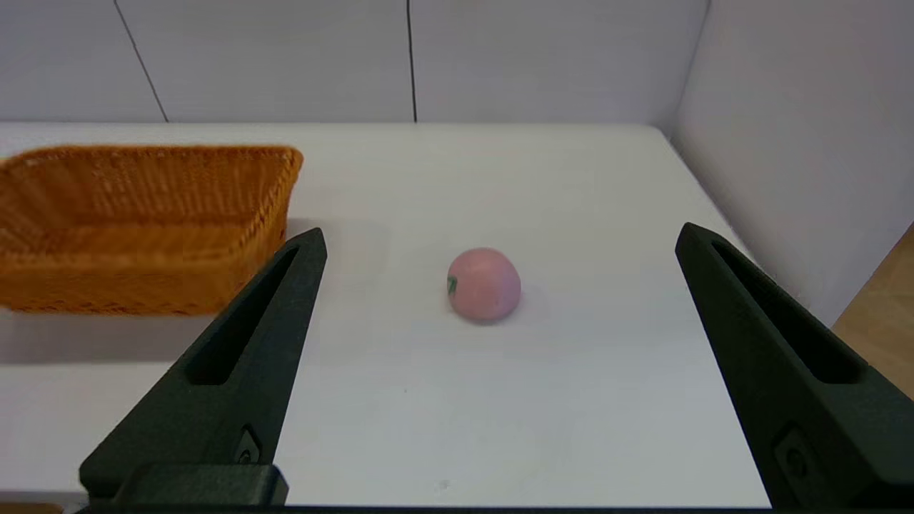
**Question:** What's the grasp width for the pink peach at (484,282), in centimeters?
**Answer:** 5.8cm

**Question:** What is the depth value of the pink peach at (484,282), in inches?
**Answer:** 13.7in

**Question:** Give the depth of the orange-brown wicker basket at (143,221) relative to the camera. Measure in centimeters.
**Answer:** 48.6cm

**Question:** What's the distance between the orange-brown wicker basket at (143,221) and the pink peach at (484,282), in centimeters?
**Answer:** 38.4cm

